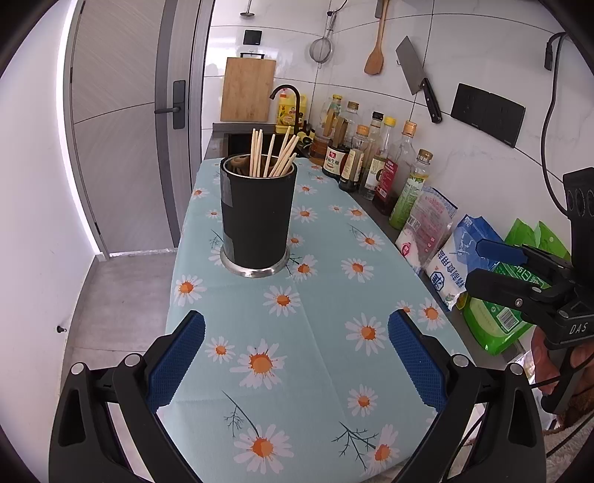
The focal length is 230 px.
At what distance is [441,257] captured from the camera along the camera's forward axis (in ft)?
1.224

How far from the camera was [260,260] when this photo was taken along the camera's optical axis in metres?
0.348

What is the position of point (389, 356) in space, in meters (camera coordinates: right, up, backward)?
(0.127, -0.150, -0.276)

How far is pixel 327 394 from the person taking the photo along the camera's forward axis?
0.230m

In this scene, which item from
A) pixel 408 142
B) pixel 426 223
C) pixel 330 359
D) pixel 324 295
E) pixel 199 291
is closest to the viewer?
pixel 330 359

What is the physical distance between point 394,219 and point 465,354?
359 millimetres

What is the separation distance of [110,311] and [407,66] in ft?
6.121

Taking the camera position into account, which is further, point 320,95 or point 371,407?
point 320,95

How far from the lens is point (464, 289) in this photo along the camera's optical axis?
327 millimetres

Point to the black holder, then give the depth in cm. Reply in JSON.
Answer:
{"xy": [257, 216], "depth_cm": 29.5}

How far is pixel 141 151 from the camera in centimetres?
101.0

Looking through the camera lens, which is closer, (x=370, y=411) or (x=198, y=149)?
(x=370, y=411)

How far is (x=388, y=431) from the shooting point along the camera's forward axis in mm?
193

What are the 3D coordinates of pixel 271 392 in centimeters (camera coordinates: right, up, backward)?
(-3.1, -16.4, -22.5)

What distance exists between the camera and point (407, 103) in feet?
1.585

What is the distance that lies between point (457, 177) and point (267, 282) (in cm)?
44.6

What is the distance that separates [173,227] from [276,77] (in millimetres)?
1160

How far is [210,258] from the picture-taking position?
0.373 metres
